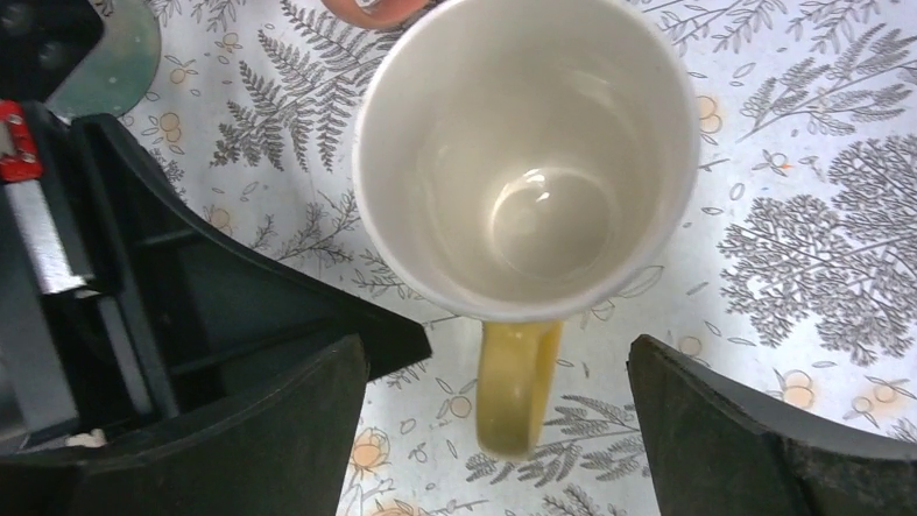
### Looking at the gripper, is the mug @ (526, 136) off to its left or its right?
Right.

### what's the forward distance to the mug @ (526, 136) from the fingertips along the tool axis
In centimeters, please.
8.7 cm.

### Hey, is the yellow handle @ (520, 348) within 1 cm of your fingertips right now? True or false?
False.

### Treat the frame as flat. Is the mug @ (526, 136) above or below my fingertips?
Above.

